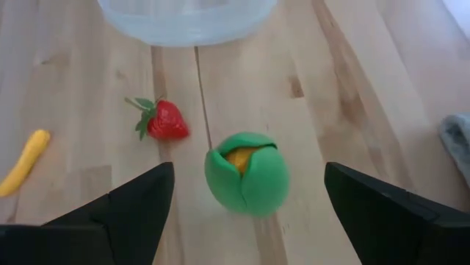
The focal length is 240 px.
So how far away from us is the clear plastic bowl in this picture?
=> 18.4 cm.
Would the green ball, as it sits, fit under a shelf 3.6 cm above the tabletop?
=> Nope.
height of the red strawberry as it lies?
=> 3.3 cm.
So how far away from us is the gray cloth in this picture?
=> 17.5 cm.
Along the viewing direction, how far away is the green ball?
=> 11.3 cm.
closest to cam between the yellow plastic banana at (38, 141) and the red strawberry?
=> The red strawberry.
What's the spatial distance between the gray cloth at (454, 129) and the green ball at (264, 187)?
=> 16.4 cm.
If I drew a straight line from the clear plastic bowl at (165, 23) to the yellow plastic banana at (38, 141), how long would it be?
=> 15.8 cm.
